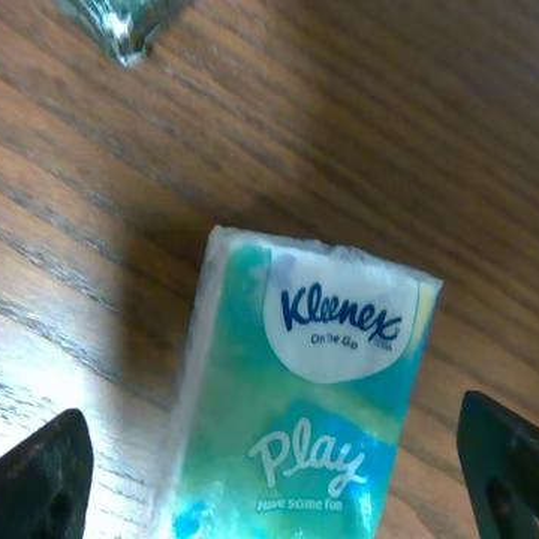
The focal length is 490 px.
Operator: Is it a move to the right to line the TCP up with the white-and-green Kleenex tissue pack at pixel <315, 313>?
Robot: Yes.
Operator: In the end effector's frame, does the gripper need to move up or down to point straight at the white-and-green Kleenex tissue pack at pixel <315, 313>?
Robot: Up.
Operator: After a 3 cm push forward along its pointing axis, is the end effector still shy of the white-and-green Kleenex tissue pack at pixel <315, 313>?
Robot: No.
